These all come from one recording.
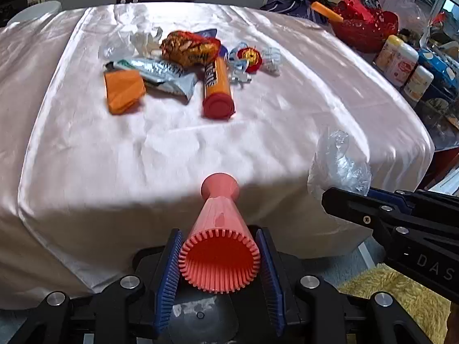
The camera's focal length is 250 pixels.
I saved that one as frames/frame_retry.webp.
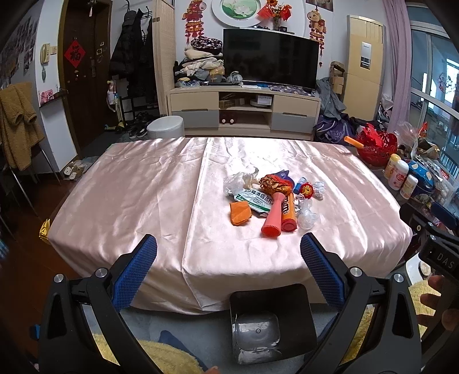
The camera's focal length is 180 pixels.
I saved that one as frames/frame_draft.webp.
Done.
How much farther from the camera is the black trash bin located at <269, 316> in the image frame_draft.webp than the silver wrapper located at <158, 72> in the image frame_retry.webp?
19.2 cm
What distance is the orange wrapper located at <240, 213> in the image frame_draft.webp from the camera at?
34.7 cm
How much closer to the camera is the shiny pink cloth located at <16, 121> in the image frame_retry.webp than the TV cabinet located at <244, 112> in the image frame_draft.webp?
153.3 cm
